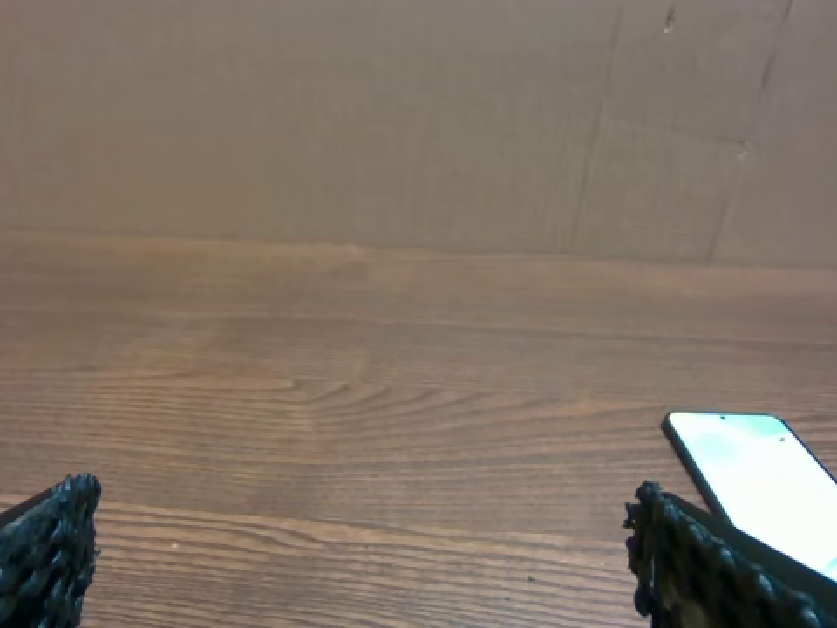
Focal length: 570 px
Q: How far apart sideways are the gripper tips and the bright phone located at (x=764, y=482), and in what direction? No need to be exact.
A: 22 centimeters to the right.
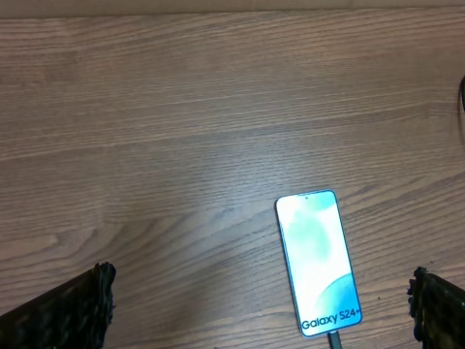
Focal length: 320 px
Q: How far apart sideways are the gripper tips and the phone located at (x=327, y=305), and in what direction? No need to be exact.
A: 7 centimeters to the right.
